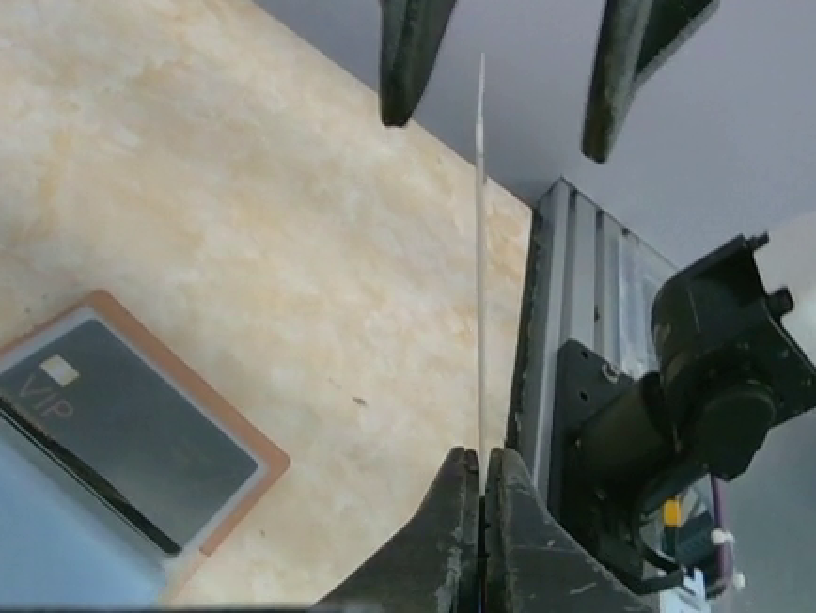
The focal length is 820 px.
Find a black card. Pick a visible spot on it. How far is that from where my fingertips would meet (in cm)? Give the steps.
Where the fingertips would meet: pixel (483, 467), depth ≈ 14.9 cm
Black card: pixel (85, 397), depth ≈ 28.9 cm
Forward = object depth - fingertip depth = 28.9 - 14.9 = 14.0 cm
Right of the fingertips ≈ -14.2 cm
Down from the fingertips ≈ -0.6 cm
Straight-line distance = √(forward² + right² + down²) = √(14.0² + (-14.2)² + (-0.6)²) = 19.9 cm
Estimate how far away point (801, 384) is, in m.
0.36
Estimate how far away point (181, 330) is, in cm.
34.6
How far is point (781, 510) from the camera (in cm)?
58.4
